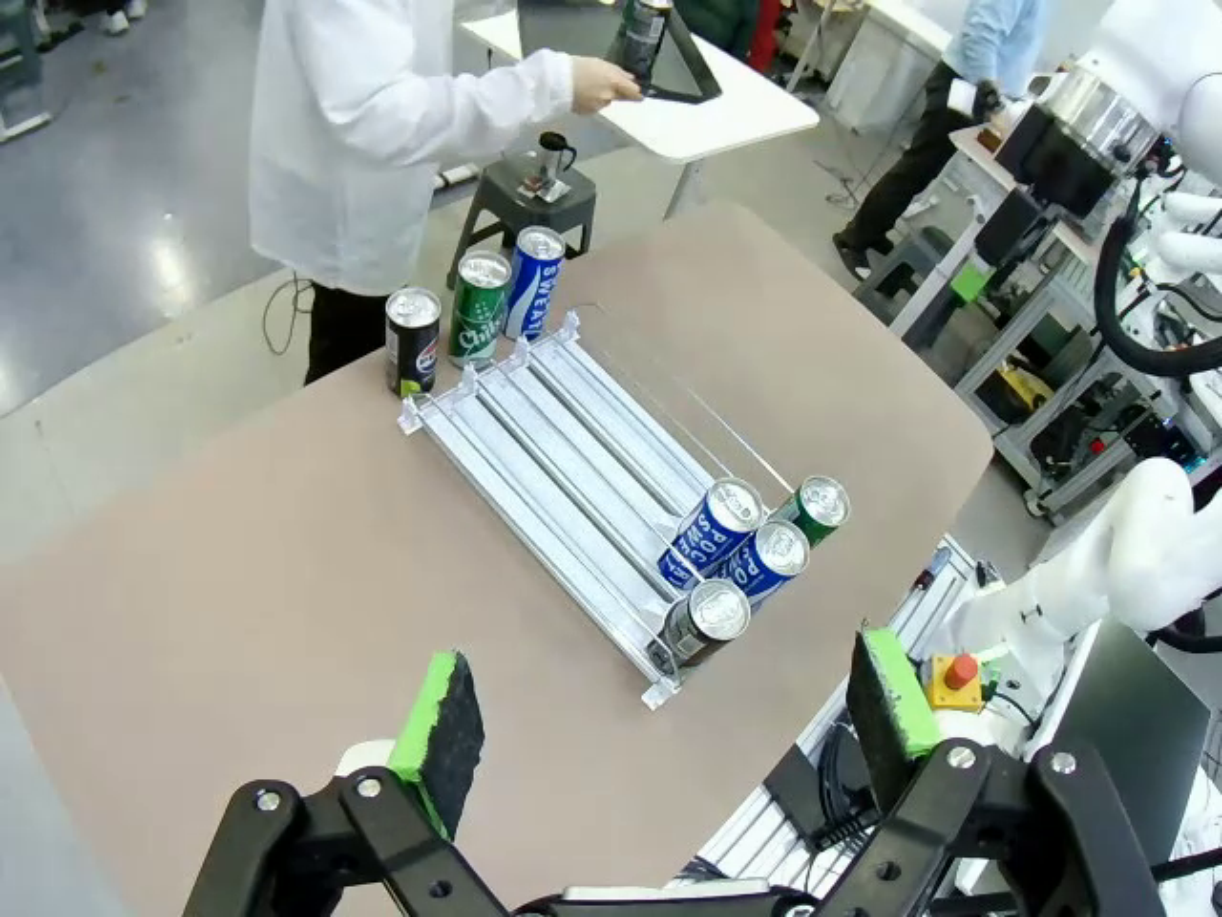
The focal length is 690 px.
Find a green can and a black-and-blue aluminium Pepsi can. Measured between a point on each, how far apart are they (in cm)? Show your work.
Green can: pixel (816, 507), depth: about 59.6 cm
Black-and-blue aluminium Pepsi can: pixel (728, 514), depth: about 56.7 cm
Gap across the image: about 8.5 cm
Depth gap = 59.6 - 56.7 = 2.9 cm
Total distance = sqrt(gap across the image^2 + depth gap^2) = sqrt(8.5^2 + 2.9^2) = 9.0 cm
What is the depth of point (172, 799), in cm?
44.2
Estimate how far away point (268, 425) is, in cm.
64.1
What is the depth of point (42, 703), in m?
0.434
